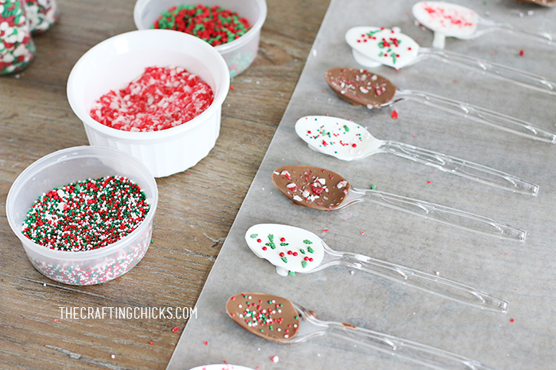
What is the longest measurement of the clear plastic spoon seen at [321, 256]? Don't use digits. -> Fourteen centimetres
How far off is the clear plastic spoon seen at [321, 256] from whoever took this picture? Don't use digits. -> Forty centimetres
